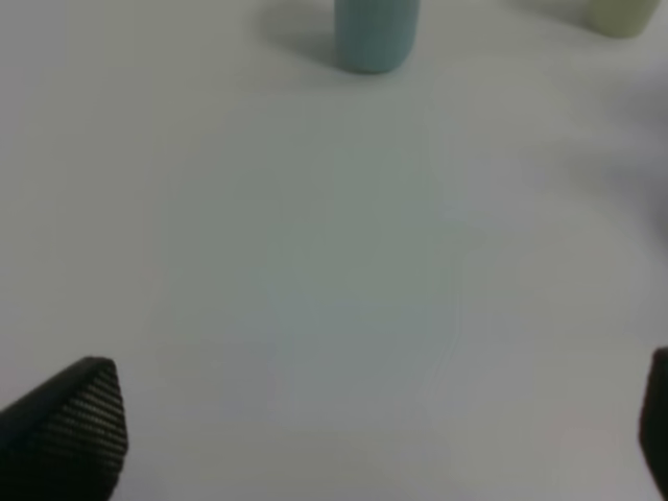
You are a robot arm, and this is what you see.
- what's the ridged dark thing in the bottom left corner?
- It looks like one of the gripper's own fingers.
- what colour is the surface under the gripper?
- Pale grey
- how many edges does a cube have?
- 12 edges
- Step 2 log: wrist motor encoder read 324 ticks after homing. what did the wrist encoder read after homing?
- It read 324 ticks.
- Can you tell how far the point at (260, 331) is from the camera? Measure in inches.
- 13.6 inches, roughly.
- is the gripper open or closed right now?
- Open
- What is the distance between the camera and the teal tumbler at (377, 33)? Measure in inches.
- The teal tumbler at (377, 33) sits about 17.4 inches away.
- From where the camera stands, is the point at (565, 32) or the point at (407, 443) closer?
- the point at (407, 443)
